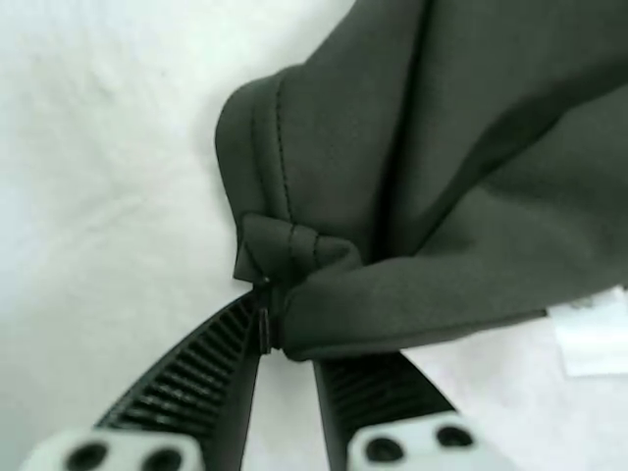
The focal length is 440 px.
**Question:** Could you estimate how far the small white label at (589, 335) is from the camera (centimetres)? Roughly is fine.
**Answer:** 12cm from the camera.

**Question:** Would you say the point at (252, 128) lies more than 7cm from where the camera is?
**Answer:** Yep.

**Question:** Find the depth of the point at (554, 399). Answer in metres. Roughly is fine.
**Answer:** 0.12m, roughly.

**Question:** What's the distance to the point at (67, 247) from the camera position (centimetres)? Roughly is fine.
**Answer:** It's about 14cm away.

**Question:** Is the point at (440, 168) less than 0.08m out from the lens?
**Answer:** Nope.

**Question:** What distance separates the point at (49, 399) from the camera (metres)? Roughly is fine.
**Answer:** I'd say 0.15m.

